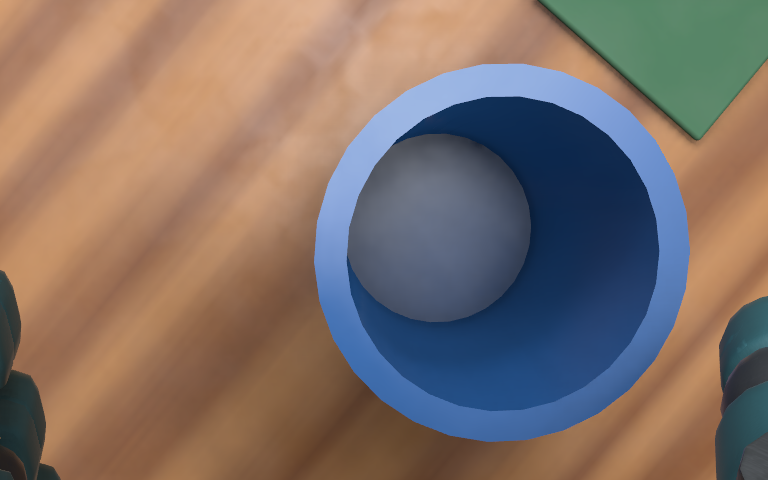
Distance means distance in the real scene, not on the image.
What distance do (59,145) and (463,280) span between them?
0.588 feet

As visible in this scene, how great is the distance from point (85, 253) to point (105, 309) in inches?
0.99

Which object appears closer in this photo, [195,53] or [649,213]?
[649,213]

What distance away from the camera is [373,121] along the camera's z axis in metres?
0.177

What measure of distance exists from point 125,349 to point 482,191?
0.167 meters

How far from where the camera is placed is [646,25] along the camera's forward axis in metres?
0.308

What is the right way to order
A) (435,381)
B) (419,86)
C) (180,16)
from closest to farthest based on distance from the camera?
(419,86) → (435,381) → (180,16)

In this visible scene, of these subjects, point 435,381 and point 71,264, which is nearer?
point 435,381

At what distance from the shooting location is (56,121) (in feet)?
0.986

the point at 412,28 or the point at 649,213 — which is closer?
the point at 649,213

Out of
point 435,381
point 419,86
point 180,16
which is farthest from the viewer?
point 180,16

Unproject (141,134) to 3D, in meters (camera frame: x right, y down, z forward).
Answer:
(-0.102, -0.044, 0.303)

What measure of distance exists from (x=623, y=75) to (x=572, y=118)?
14.1 cm

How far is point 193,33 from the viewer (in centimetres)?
30.2

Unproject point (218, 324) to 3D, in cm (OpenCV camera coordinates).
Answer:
(-7.2, 3.7, 31.1)

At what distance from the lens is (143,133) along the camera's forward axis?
0.303 m

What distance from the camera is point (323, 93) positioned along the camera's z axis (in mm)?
307

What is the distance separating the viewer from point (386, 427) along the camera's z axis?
0.319 m

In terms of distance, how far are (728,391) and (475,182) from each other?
16.7 centimetres

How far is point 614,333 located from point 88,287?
219 millimetres

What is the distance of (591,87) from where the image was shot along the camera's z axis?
0.590ft

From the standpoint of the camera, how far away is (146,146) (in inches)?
11.95

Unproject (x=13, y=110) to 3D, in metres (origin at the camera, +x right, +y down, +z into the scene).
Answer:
(-0.154, -0.054, 0.299)
